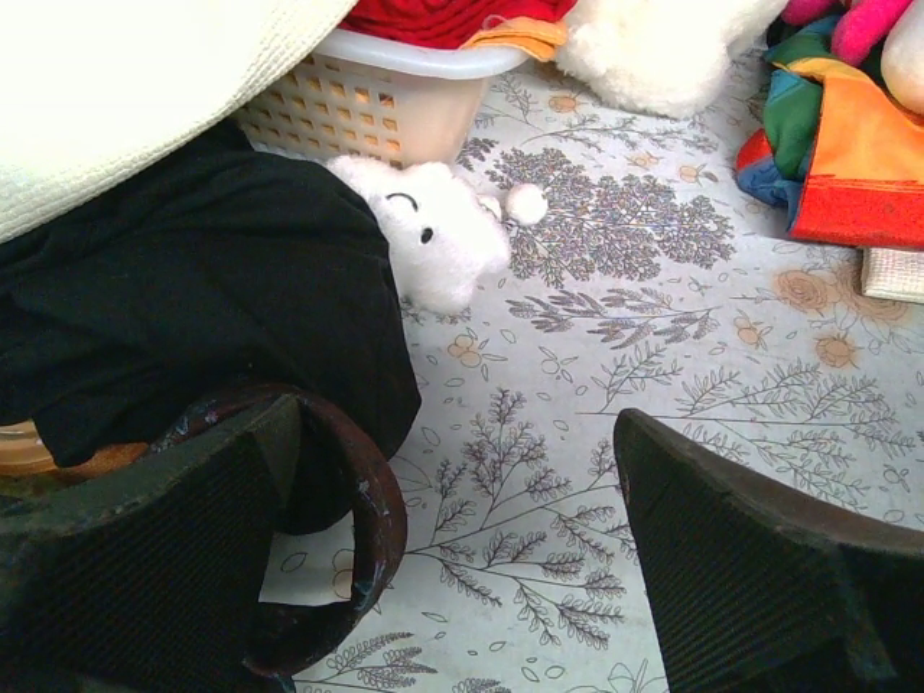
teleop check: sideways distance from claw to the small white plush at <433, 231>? Left: 13 mm.
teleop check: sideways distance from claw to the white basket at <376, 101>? Left: 39 mm.
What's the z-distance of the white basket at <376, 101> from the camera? 247 mm.
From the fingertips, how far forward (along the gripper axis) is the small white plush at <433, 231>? 124 mm.
